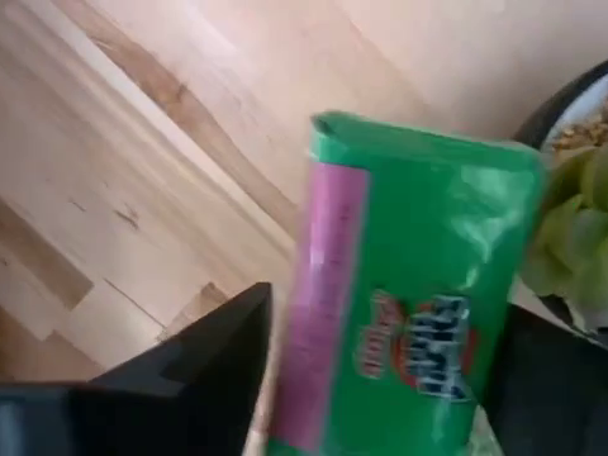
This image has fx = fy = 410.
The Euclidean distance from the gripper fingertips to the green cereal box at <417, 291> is 0.034 metres.
